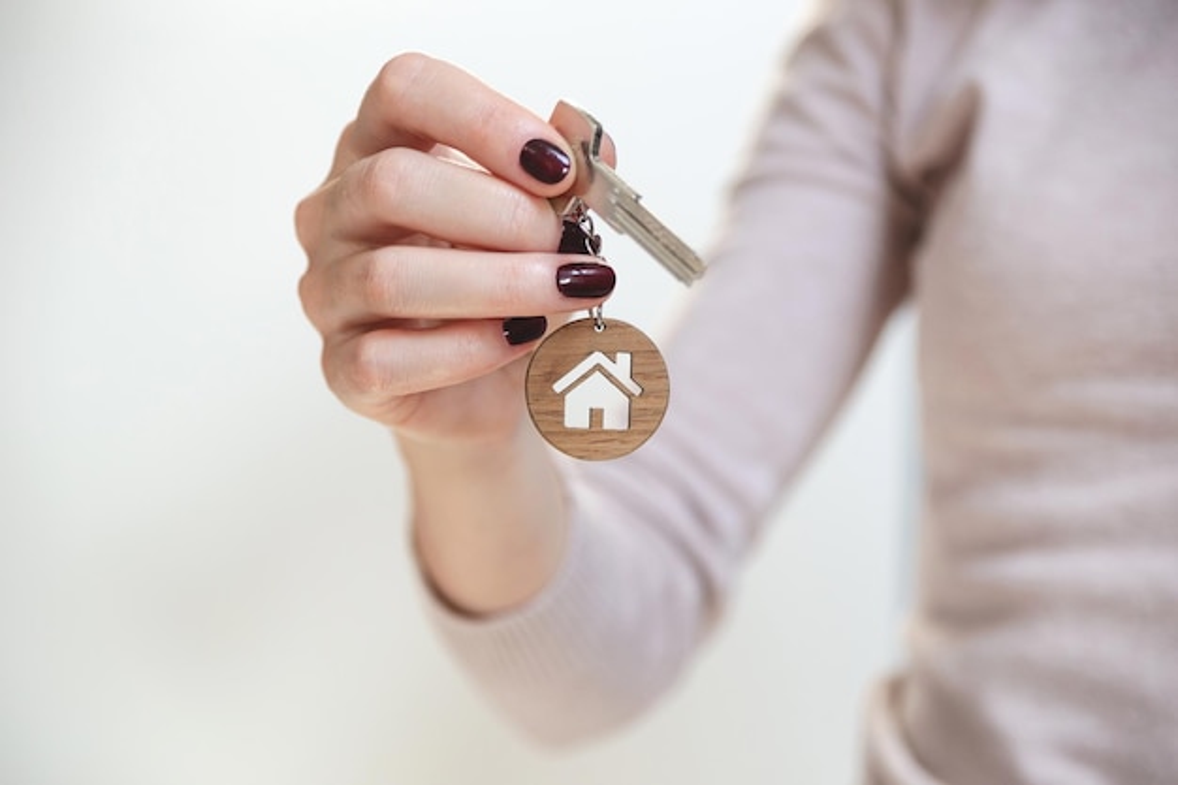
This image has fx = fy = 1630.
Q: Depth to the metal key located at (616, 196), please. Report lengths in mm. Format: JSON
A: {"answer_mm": 421}
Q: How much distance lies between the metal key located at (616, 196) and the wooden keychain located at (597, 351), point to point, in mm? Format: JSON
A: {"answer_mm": 50}
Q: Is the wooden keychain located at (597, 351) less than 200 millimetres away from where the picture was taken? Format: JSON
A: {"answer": false}
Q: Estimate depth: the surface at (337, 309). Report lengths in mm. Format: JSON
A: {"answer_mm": 465}
